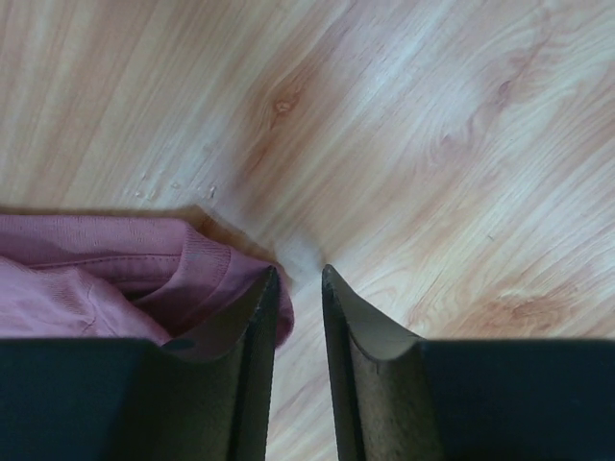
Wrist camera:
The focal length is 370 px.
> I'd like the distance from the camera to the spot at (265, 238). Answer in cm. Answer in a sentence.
The range from the camera to the spot at (265, 238) is 14.3 centimeters.
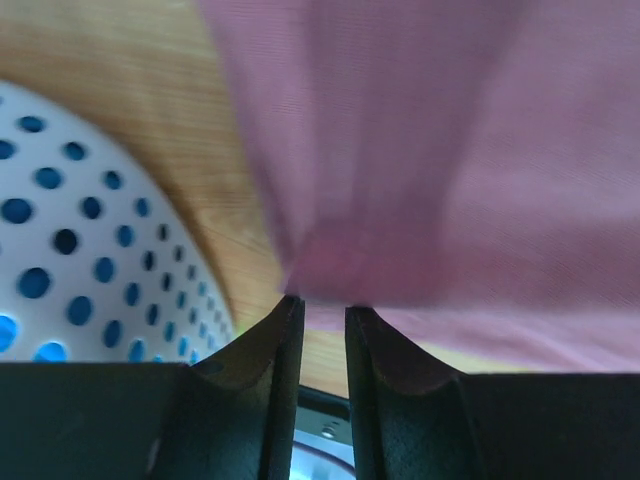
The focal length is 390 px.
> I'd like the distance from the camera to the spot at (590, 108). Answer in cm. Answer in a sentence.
The range from the camera to the spot at (590, 108) is 7.9 centimeters.
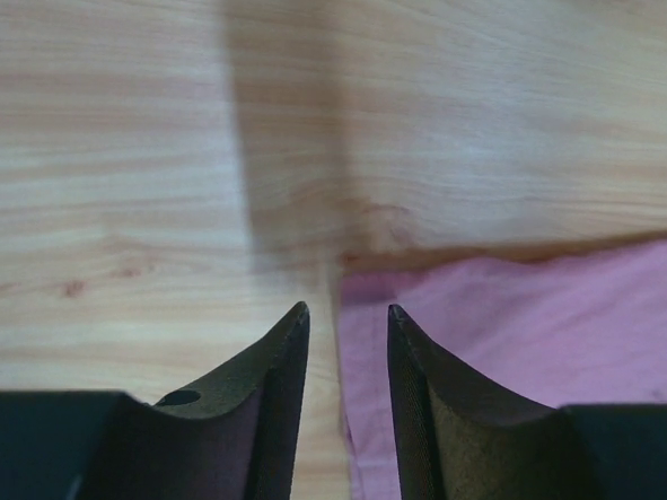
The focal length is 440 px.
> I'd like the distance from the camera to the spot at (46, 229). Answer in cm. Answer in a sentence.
The range from the camera to the spot at (46, 229) is 14.2 centimeters.
